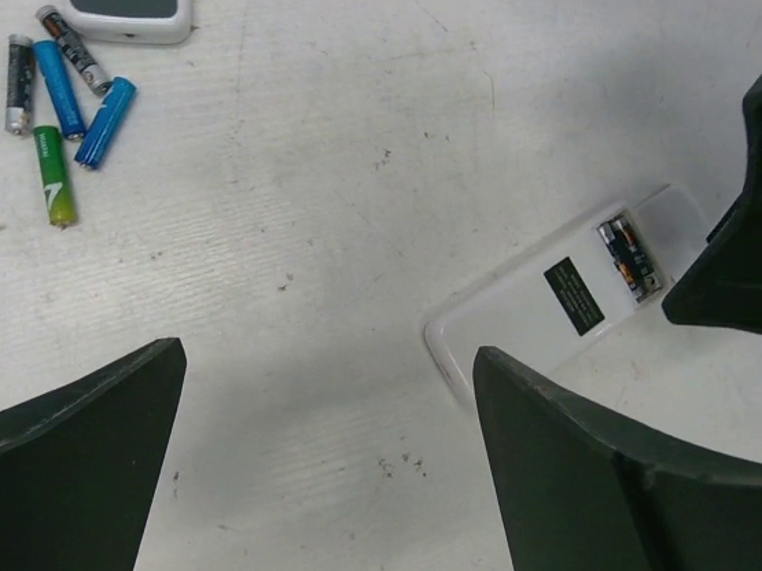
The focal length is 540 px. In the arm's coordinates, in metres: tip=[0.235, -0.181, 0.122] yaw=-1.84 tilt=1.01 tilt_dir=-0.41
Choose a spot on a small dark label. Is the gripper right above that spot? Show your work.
Small dark label: pixel (574, 297)
Where the gripper would land: (288, 353)
Error right in the image ≈ 0.138 m
Error up in the image ≈ 0.029 m
Image right, in the arm's axes = (cos(yaw), sin(yaw)) = (cos(-1.84), sin(-1.84)) = (-0.266, -0.964)
Image up, in the arm's axes = (-sin(yaw), cos(yaw)) = (0.964, -0.266)
Move = error right × image right + error up × image up = 0.138 × (-0.266, -0.964) + 0.029 × (0.964, -0.266) = (-0.009, -0.141) m
New position = tip + move = (0.235, -0.181) + (-0.009, -0.141) = (0.226, -0.322) m
Distance to move = √((-0.009)² + (-0.141)²) = 0.141 m
Lined up (within 0.02 m)? 0.141 ≥ 0.02, so no
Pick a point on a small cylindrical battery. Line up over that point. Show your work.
Small cylindrical battery: pixel (50, 18)
Where the gripper would land: (288, 353)
Error right in the image ≈ -0.110 m
Error up in the image ≈ 0.146 m
Image right, in the arm's axes = (cos(yaw), sin(yaw)) = (cos(-1.84), sin(-1.84)) = (-0.266, -0.964)
Image up, in the arm's axes = (-sin(yaw), cos(yaw)) = (0.964, -0.266)
Move = error right × image right + error up × image up = -0.110 × (-0.266, -0.964) + 0.146 × (0.964, -0.266) = (0.170, 0.067) m
New position = tip + move = (0.235, -0.181) + (0.170, 0.067) = (0.405, -0.114) m
Distance to move = √(0.170² + 0.067²) = 0.183 m
Lined up to begin with (within 0.02 m)? 0.183 ≥ 0.02, so no
